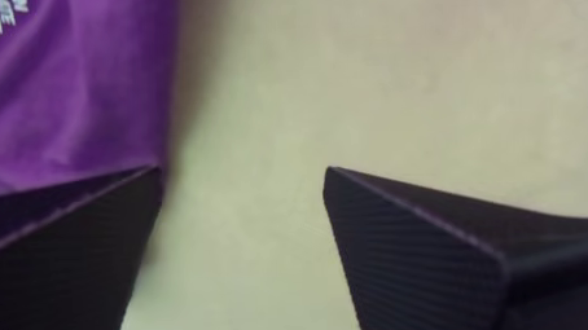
Input: From where this photo was taken, how far away is point [407, 117]? (in m) Round it. Answer in JSON.
Output: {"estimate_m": 0.16}
Input: Estimate the camera's range to point [290, 304]. (in m) Round it. Answer in JSON.
Output: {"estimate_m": 0.22}
Input: what depth is point [150, 259] at
(in m) Round it. Answer in JSON.
Output: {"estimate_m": 0.22}
Input: So how far away from us is point [450, 183] in this picture? (in m) Round it. Answer in JSON.
Output: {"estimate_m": 0.17}
Input: How far does the camera sit from point [321, 79]? (in m) Round it. Answer in JSON.
Output: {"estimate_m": 0.16}
Input: If I drew a straight line from point [321, 79] to point [407, 117], how long would it be? (in m) Round it. Answer in JSON.
Output: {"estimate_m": 0.04}
Input: Camera-to-point [343, 55] range? (in m) Round it. Answer in JSON.
Output: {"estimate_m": 0.15}
